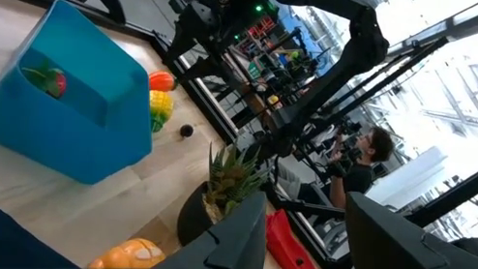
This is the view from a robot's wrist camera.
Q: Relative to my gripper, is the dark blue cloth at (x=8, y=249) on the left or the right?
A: left
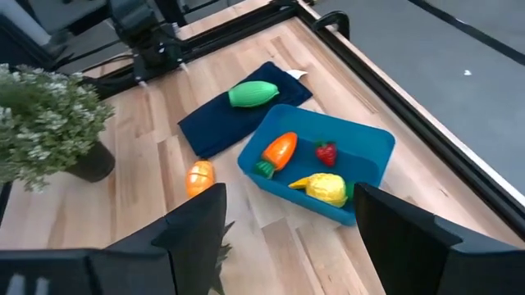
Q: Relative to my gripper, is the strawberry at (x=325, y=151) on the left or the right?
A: right
